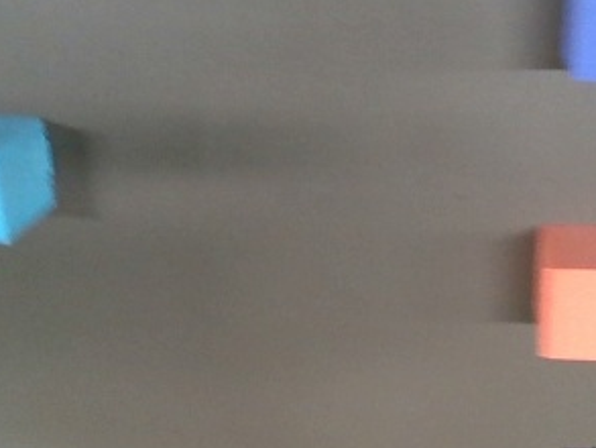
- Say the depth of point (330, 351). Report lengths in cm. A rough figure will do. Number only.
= 55
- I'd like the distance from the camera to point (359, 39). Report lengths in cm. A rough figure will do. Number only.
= 45
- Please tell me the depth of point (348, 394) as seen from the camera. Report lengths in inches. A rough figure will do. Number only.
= 22
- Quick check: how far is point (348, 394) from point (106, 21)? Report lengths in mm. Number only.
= 295
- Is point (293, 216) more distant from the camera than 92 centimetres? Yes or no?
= no
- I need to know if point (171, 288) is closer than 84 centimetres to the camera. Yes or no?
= yes
